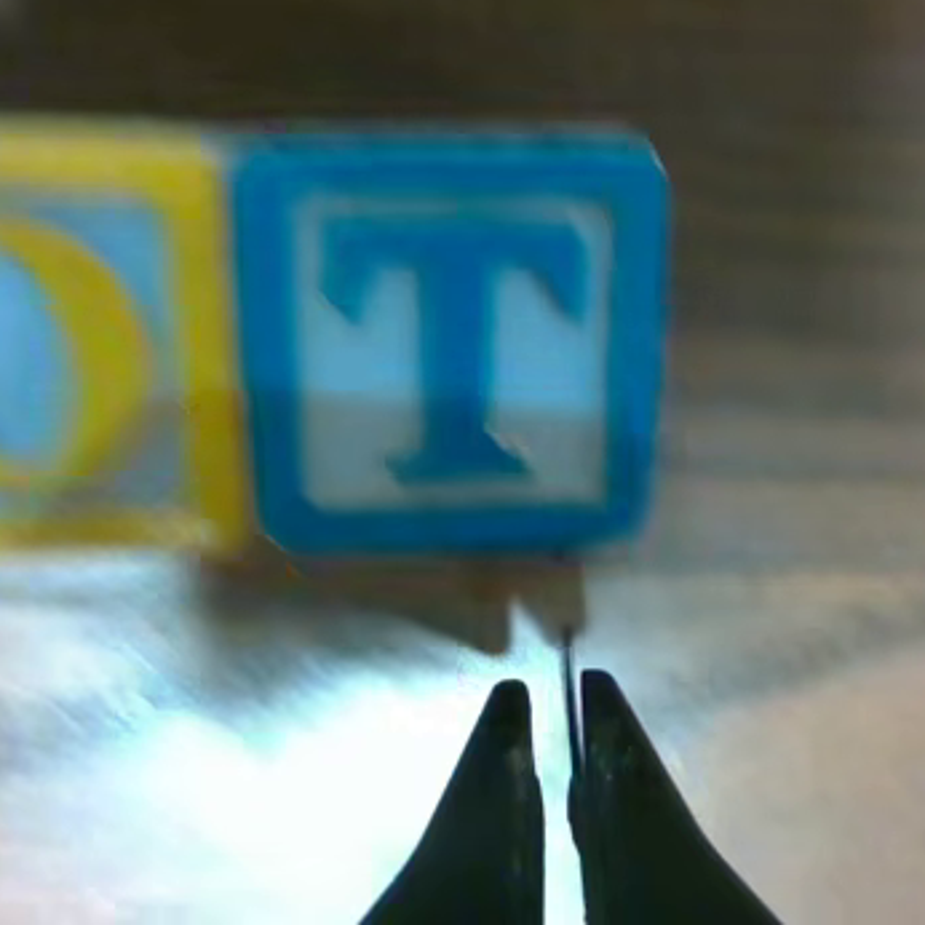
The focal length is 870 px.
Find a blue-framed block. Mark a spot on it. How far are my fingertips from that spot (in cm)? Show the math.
Where the fingertips would meet: at (532, 758), depth: about 9.5 cm
Blue-framed block: at (450, 255), depth: about 6.1 cm
Ahead = object depth - fingertip depth = 6.1 - 9.5 = -3.4 cm
Right of the fingertips: about -0.6 cm
Down from the fingertips: about -4.8 cm
Distance = sqrt(ahead^2 + right^2 + down^2) = sqrt((-3.4)^2 + (-0.6)^2 + (-4.8)^2) = 5.9 cm
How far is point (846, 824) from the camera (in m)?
0.12
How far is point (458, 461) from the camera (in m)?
0.07
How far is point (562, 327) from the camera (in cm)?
6.4
